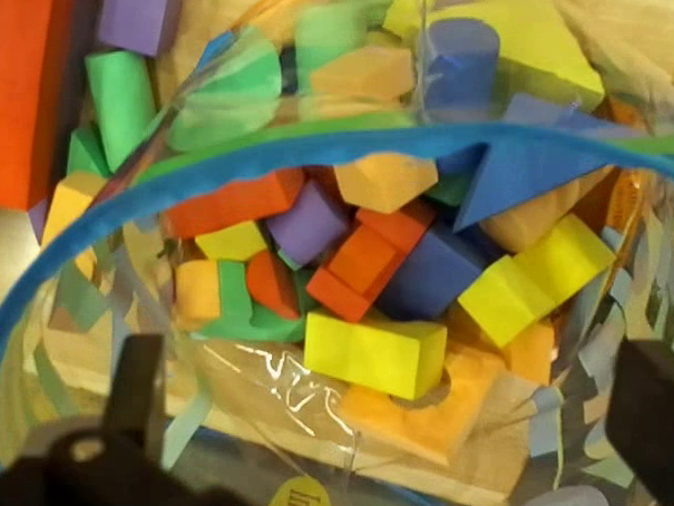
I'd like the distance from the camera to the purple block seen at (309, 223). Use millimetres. I'd say 467 millimetres.
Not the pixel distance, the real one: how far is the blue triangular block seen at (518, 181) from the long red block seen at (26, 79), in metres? The distance is about 0.275 metres.
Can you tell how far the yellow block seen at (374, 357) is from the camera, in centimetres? The depth is 48.2 centimetres.
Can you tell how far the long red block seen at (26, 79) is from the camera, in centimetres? It's roughly 45.1 centimetres from the lens.
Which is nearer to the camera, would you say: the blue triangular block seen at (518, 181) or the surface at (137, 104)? The blue triangular block seen at (518, 181) is in front.
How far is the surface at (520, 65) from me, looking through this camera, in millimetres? About 429 millimetres.
